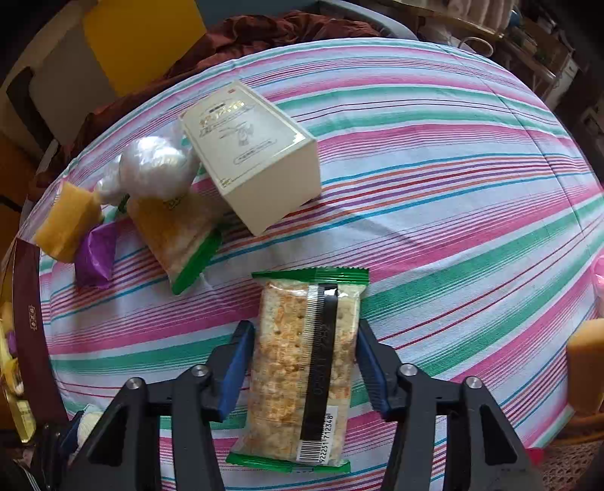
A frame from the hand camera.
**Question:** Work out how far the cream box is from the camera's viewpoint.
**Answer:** 3.9 in

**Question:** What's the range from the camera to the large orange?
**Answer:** no large orange in this image

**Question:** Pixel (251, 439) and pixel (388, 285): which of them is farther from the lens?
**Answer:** pixel (388, 285)

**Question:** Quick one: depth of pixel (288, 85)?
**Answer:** 7.2 in

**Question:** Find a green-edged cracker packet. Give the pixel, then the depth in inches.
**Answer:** (302, 363), 3.9 in

